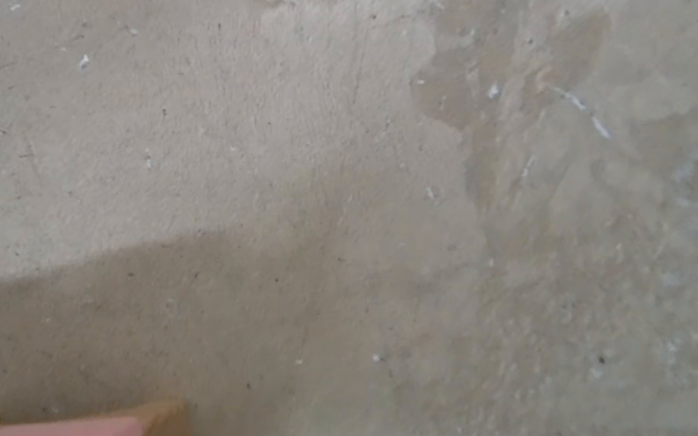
(1) camera to the surface at column 208, row 178 distance pls
Solution: 14.9 cm
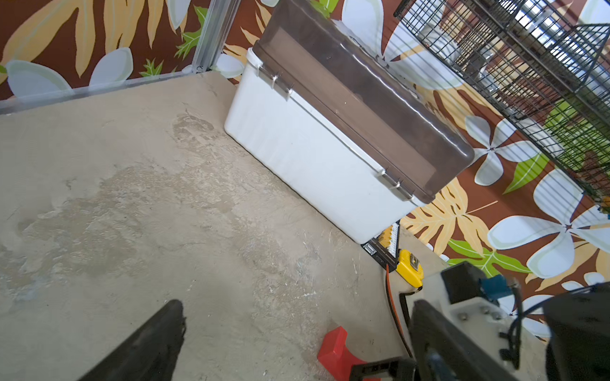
(2) camera to the surface at column 210, row 89 distance pls
Solution: 45.4 cm
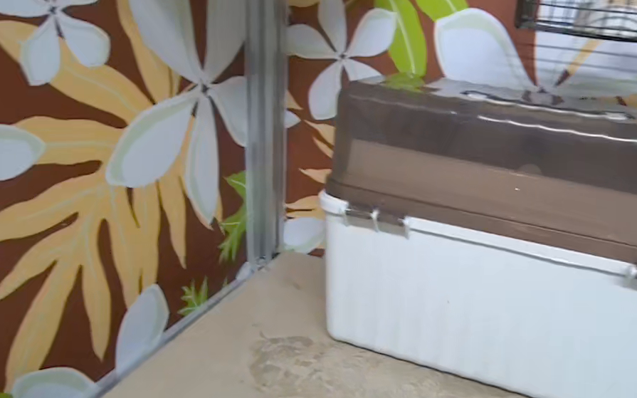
(3) camera to the surface at column 354, row 331 distance pls
Solution: 42.7 cm
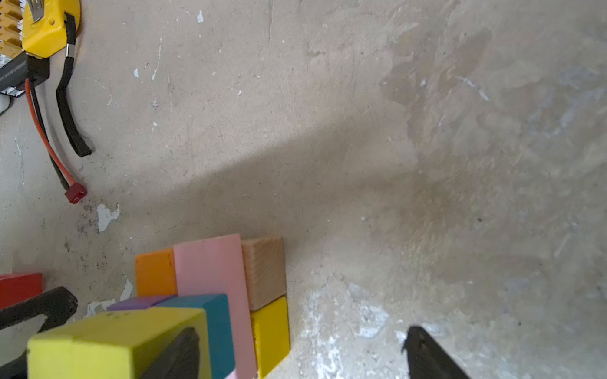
(4) camera to the surface at column 245, row 103 distance pls
Solution: 18.1 cm
